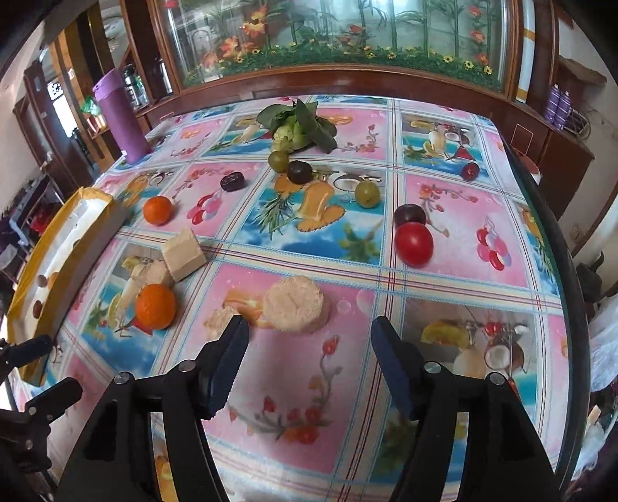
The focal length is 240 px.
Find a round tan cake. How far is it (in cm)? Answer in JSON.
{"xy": [294, 304], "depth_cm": 13.1}
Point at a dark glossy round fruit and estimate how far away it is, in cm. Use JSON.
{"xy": [406, 213], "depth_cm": 17.4}
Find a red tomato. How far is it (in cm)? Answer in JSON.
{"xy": [413, 238], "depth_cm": 15.3}
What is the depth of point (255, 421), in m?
0.12
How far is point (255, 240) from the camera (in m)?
0.20
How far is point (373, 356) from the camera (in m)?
0.13
